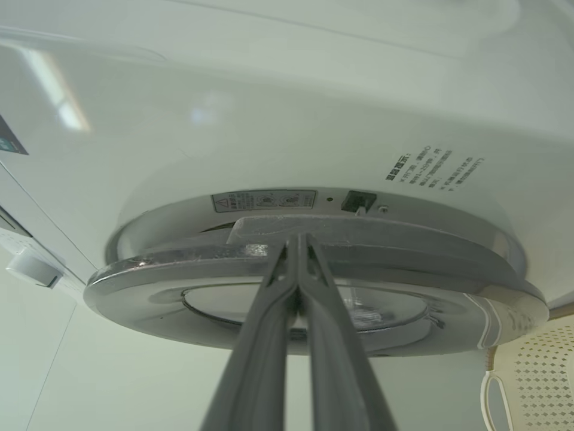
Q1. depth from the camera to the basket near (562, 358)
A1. 388 millimeters.

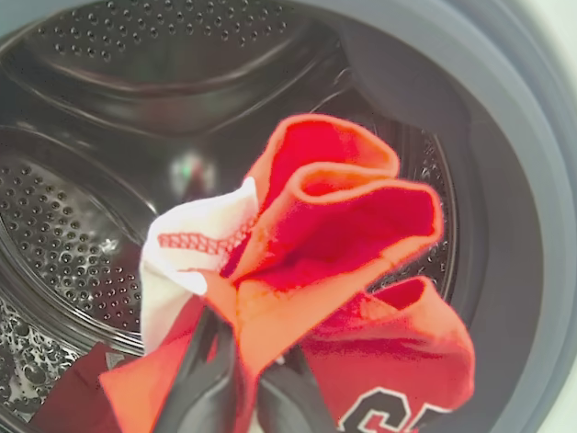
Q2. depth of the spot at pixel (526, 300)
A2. 207 millimeters.

